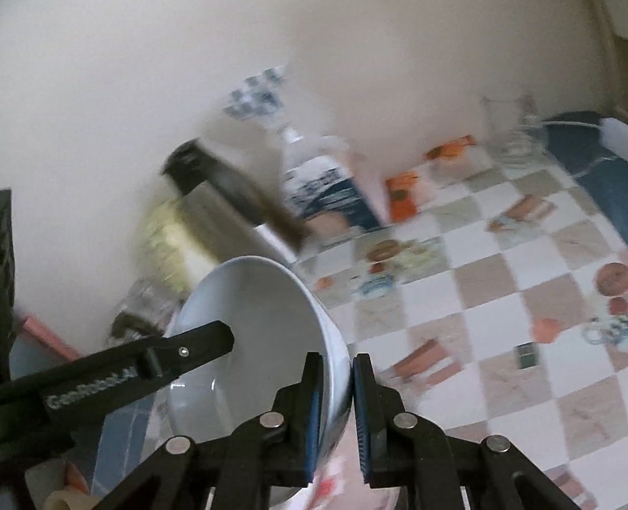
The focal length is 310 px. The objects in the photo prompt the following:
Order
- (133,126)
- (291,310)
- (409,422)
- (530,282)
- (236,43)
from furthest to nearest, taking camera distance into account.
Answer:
(133,126) → (236,43) → (530,282) → (291,310) → (409,422)

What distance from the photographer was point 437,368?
274mm

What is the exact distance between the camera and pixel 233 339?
16.2cm

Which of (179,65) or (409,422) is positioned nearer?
(409,422)

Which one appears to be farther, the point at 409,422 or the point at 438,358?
the point at 438,358

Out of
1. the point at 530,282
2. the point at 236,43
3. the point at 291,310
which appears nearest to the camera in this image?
the point at 291,310

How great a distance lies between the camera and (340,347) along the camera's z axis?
0.352ft

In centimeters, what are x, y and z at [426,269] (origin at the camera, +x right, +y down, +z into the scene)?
(14.1, 1.7, 36.6)

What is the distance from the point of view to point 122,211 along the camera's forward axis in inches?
24.74

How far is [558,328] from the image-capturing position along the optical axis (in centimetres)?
21.8

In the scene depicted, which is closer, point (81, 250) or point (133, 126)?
point (133, 126)

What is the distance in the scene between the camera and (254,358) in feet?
0.502

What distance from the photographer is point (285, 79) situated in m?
0.429

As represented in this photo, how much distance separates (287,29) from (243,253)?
0.382 meters

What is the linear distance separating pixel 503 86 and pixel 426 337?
414 mm

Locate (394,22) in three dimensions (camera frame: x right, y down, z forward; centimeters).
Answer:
(11.4, -35.8, 35.1)

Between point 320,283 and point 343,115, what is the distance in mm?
278

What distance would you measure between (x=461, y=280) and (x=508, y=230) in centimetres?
9.6

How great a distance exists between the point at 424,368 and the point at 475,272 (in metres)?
0.129

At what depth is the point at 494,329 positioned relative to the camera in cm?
26.3

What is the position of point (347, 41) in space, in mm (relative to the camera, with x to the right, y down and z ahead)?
(45, -330, 382)

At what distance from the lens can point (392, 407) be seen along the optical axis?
83 millimetres

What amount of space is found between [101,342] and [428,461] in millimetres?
1475
